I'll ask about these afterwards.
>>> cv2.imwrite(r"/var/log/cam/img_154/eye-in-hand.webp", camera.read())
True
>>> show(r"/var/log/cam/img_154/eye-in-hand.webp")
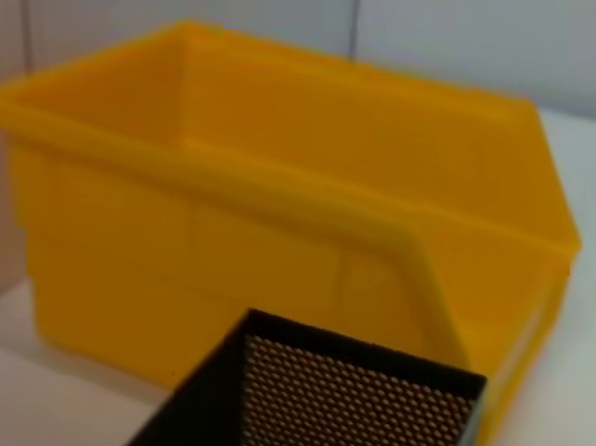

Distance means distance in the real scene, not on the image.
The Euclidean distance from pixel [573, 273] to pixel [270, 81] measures 20.2 cm.
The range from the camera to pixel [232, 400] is 27.3 cm.
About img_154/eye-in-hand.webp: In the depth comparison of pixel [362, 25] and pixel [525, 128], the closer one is pixel [525, 128].
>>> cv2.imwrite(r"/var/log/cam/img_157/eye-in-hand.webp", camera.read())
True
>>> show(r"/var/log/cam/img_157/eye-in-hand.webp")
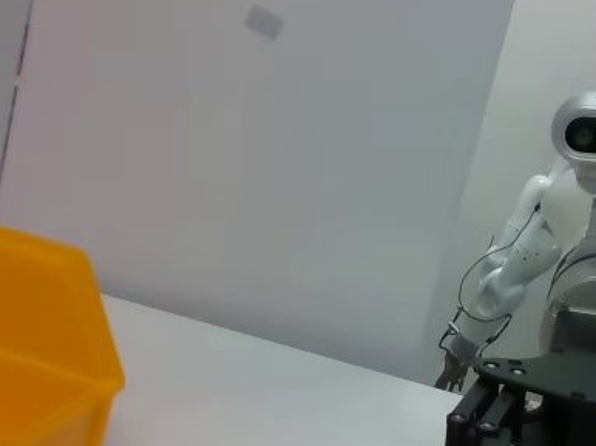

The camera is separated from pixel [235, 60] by 81.1 cm.
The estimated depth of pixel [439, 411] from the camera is 72.6 cm.
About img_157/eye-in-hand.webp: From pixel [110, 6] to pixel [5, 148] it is 15.4 cm.
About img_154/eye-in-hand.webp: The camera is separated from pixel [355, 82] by 43.3 cm.
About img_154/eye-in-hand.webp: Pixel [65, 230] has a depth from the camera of 38.3 cm.
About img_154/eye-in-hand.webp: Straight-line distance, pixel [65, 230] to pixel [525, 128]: 19.6 cm.
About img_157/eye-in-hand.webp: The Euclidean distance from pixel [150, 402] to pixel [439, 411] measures 23.3 cm.
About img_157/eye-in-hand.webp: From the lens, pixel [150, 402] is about 62.1 cm away.
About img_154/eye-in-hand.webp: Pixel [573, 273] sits 51.6 cm from the camera.
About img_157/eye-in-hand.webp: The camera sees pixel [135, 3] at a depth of 81.4 cm.
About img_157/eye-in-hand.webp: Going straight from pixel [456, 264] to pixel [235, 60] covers 182.6 cm.
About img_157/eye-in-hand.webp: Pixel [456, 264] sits 255.4 cm from the camera.
